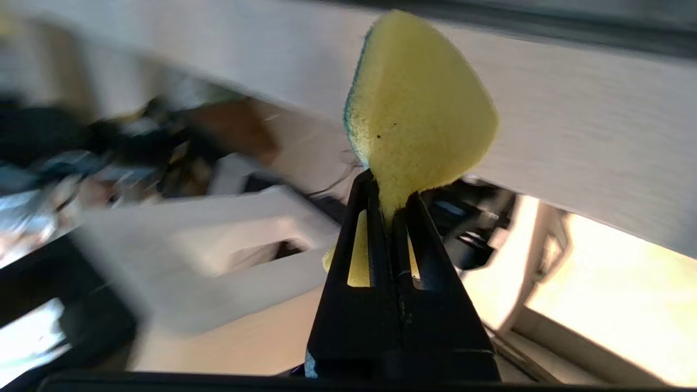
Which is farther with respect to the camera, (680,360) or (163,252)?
(680,360)

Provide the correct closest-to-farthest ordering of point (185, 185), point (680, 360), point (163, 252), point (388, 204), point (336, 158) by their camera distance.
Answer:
point (388, 204)
point (163, 252)
point (185, 185)
point (680, 360)
point (336, 158)

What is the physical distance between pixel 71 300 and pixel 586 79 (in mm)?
334

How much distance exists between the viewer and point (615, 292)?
1008 mm

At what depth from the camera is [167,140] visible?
53.7 cm

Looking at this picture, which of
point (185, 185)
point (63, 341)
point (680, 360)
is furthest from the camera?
point (680, 360)

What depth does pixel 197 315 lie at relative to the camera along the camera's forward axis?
21.0 centimetres

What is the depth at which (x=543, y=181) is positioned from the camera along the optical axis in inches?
9.41

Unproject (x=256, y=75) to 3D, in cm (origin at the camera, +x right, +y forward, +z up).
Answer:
(-10.3, 38.1, 13.1)

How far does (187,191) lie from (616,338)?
123.3 centimetres

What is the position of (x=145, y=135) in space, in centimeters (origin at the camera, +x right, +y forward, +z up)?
(-30.7, 52.0, 9.1)

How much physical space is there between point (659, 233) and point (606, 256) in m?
0.971

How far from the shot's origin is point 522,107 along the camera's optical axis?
232 mm

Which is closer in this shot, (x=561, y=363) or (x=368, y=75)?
(x=368, y=75)

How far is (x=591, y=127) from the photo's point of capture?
21.3 cm

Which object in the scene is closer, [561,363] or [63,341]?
[63,341]

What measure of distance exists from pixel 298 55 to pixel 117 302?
253 millimetres

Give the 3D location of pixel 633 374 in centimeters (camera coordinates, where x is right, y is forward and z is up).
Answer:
(83.5, 103.6, -52.9)

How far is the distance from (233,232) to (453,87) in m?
0.268

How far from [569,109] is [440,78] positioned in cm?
13.3

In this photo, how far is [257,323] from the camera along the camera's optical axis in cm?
23.9

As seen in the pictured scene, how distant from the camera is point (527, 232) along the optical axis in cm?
87.9

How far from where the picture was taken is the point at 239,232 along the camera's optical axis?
34.6cm
